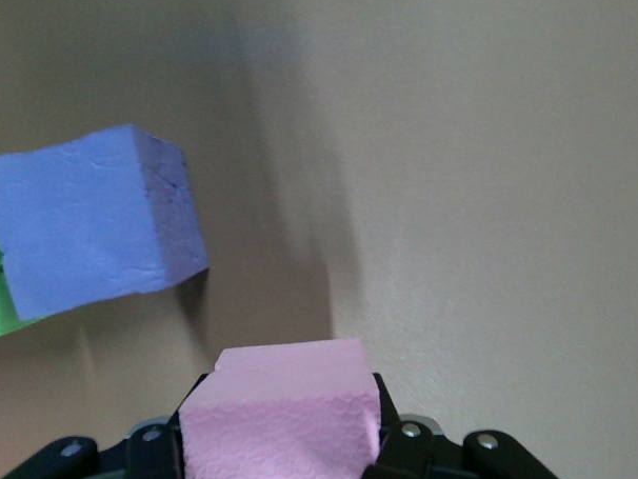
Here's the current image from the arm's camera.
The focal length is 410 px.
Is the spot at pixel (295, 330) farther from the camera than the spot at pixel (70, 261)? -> Yes
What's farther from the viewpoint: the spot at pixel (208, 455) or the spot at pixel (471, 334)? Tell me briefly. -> The spot at pixel (471, 334) lies farther out.
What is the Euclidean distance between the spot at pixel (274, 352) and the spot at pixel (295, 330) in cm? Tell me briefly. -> Approximately 5.1 centimeters.
